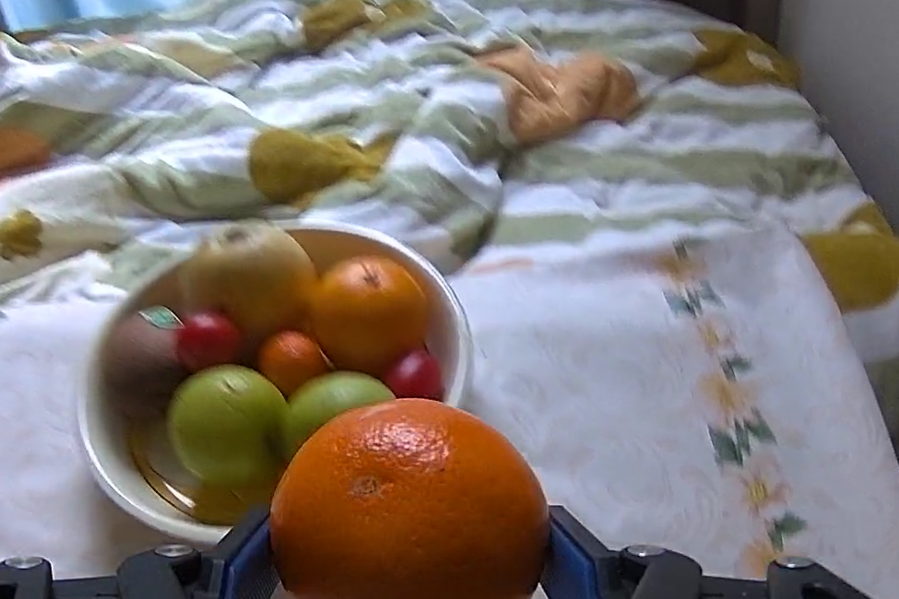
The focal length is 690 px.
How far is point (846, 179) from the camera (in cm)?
71.0
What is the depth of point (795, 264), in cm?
37.5
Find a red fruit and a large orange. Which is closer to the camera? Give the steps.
Red fruit: at (418, 373), depth ≈ 31.4 cm
Large orange: at (407, 514), depth ≈ 11.2 cm
Comparison: 11.2 < 31.4
Closer: large orange
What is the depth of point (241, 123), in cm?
79.0
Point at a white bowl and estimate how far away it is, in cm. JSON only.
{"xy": [325, 240], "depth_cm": 38.6}
